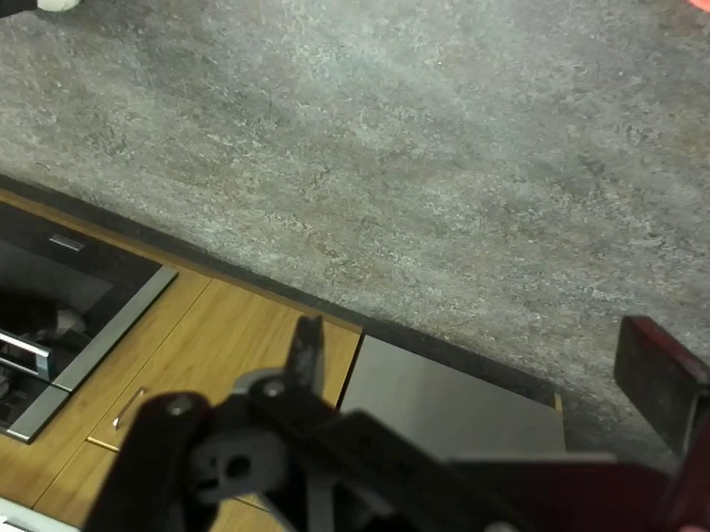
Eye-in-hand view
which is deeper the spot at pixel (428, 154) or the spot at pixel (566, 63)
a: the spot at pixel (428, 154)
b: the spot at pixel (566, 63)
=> a: the spot at pixel (428, 154)
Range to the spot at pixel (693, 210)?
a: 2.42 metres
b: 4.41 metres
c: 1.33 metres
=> c: 1.33 metres
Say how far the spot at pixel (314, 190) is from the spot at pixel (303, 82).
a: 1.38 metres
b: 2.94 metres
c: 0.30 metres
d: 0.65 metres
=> c: 0.30 metres
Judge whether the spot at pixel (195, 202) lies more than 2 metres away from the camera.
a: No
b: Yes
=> a: No
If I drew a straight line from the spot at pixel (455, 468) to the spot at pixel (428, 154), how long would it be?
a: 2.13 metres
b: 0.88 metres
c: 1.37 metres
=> c: 1.37 metres
